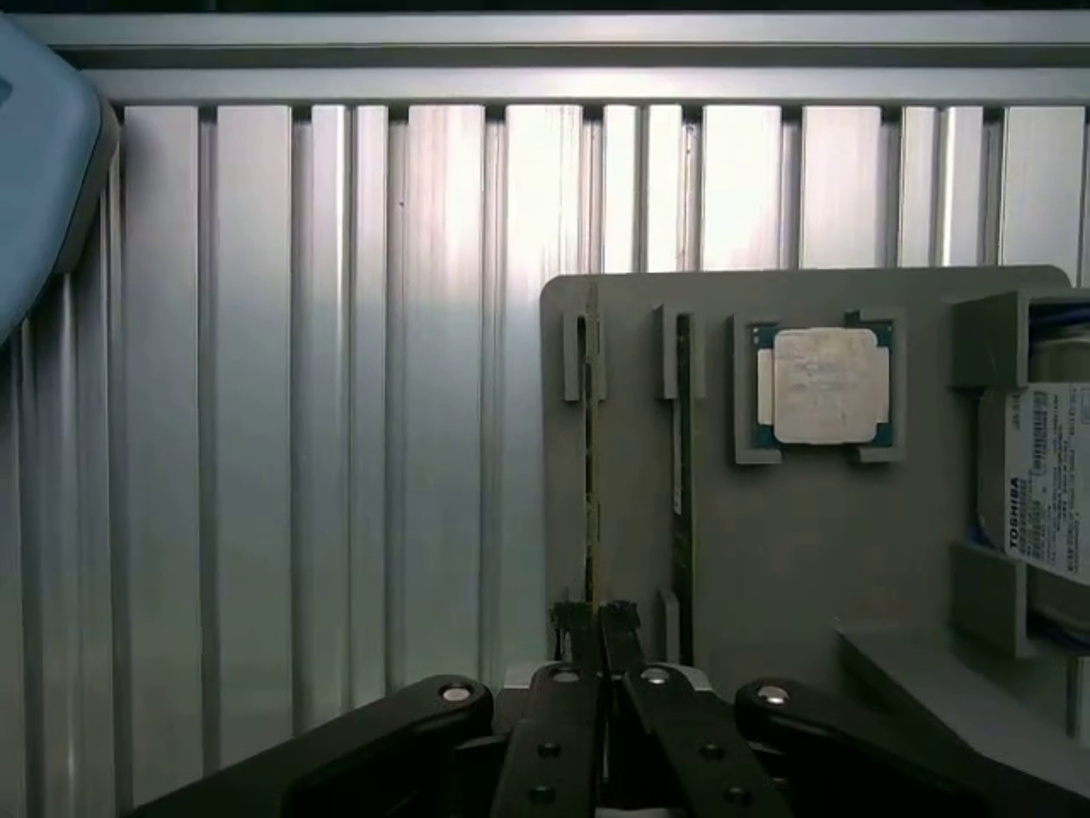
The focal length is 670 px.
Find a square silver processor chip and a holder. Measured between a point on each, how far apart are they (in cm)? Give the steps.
Square silver processor chip: pixel (826, 385), depth ≈ 24.9 cm
Holder: pixel (784, 561), depth ≈ 26.5 cm
Difference across the image ≈ 6.9 cm
Depth difference = 26.5 - 24.9 = 1.6 cm
Total distance = √(difference across the image² + depth difference²) = √(6.9² + 1.6²) = 7.1 cm
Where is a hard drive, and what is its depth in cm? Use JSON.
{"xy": [1041, 486], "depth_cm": 22.0}
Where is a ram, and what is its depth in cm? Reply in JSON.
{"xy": [593, 460], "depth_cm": 26.5}
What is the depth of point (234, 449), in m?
0.279
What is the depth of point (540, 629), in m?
0.276
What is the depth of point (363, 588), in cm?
27.9
